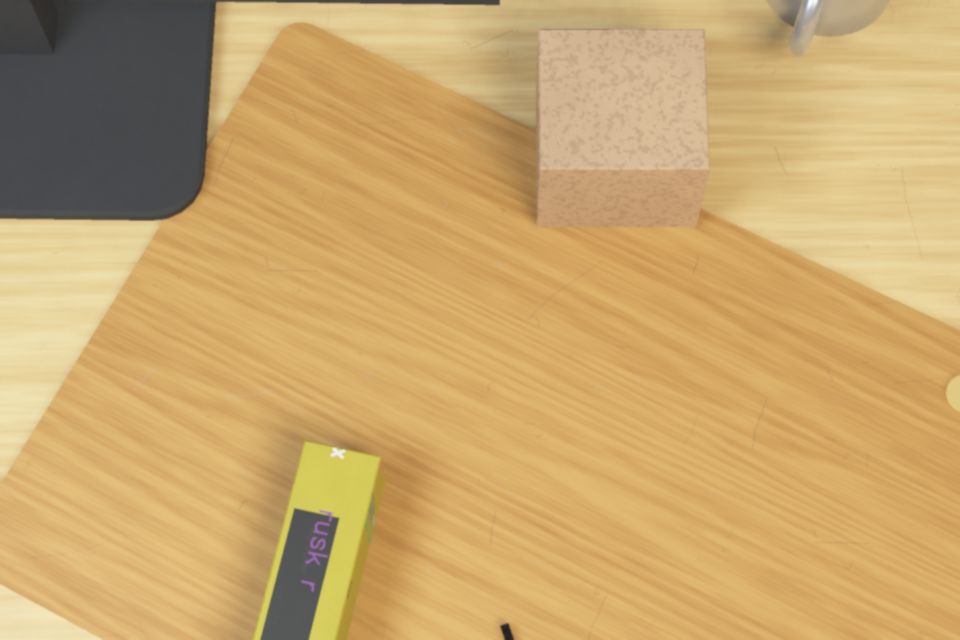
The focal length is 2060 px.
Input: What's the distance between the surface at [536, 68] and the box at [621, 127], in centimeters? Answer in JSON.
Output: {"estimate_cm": 11.3}
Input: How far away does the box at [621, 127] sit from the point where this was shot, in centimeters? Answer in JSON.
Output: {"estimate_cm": 99.6}
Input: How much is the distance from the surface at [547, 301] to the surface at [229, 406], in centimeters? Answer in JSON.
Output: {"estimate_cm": 16.9}
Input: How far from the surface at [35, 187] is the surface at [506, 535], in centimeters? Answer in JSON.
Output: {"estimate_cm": 30.2}
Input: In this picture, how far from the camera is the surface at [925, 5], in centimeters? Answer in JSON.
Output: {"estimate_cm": 110.4}
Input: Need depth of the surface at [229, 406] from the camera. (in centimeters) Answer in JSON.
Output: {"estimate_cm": 103.0}
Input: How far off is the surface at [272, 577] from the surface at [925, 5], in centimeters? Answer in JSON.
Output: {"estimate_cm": 46.7}
